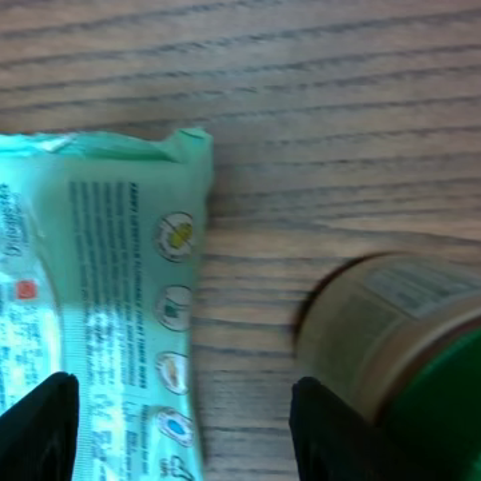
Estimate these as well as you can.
Distance from the claw tips to the green-lidded jar seen at <460, 374> is estimated at 5cm.
The horizontal and vertical correction to target the teal packet seen at <72, 267> is 3cm left and 2cm up.
The axial distance from the jaws to the teal packet seen at <72, 267> is 3cm.
